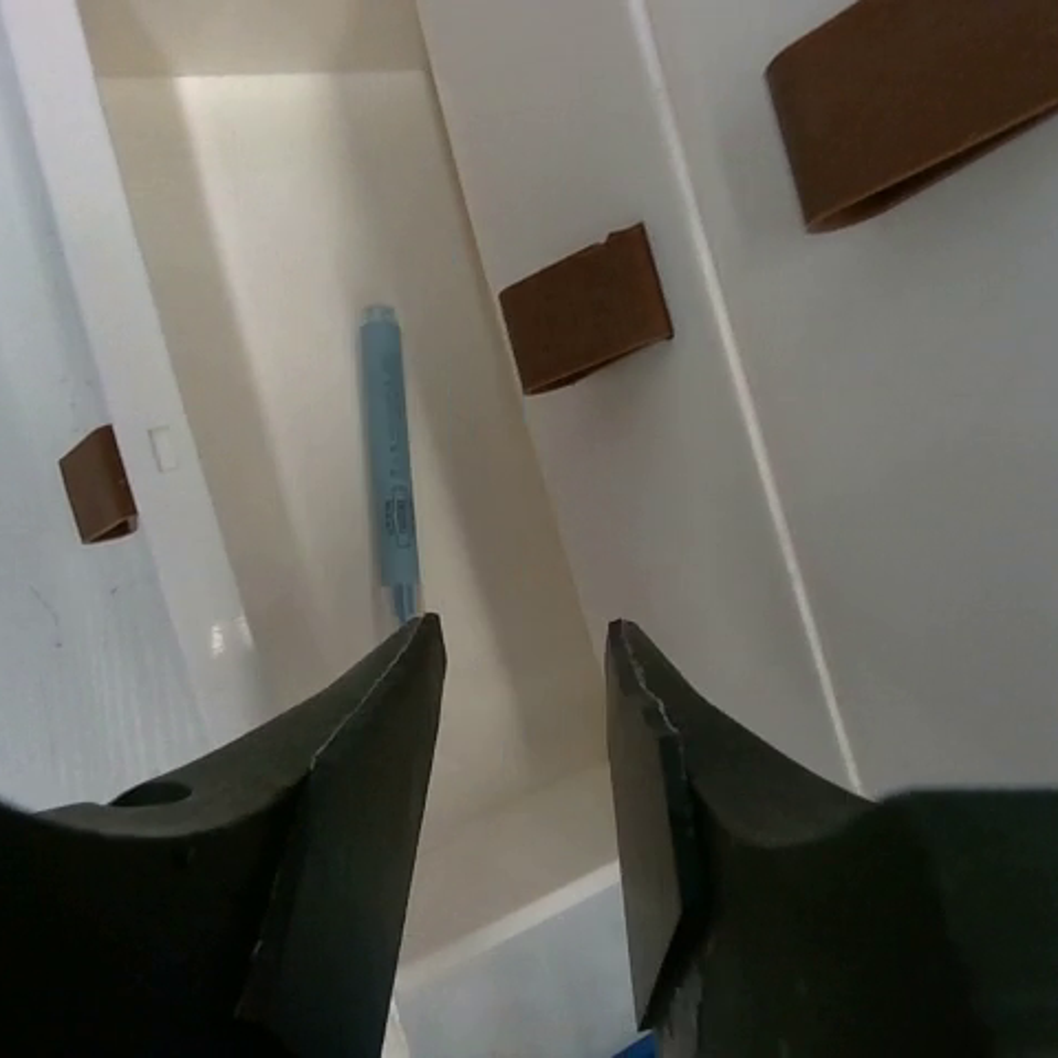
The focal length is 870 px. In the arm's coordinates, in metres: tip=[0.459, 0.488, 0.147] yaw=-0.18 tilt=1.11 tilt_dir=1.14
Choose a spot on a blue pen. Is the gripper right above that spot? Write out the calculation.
Blue pen: pixel (384, 373)
Where the gripper would land: (356, 655)
Offset right in the picture ≈ 0.002 m
Offset up in the picture ≈ 0.084 m
Picture right, in the arm's axes = (cos(yaw), sin(yaw)) = (cos(-0.18), sin(-0.18)) = (0.984, -0.179)
Picture up, in the arm's axes = (-sin(yaw), cos(yaw)) = (0.179, 0.984)
Move = offset right × picture right + offset up × picture up = 0.002 × (0.984, -0.179) + 0.084 × (0.179, 0.984) = (0.017, 0.082) m
Goal = tip + move = (0.459, 0.488) + (0.017, 0.082) = (0.476, 0.570) m
Length of the move = √(0.017² + 0.082²) = 0.084 m
Lined up (within 0.02 m)? 0.084 ≥ 0.02, so no
